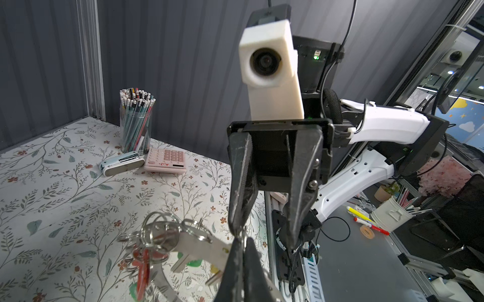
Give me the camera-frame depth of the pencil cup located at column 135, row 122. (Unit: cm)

50.7 centimetres

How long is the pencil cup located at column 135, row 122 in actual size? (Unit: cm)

18.6 centimetres

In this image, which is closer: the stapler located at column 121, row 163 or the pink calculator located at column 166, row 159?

The stapler

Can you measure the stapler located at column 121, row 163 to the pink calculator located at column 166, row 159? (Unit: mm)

123 millimetres

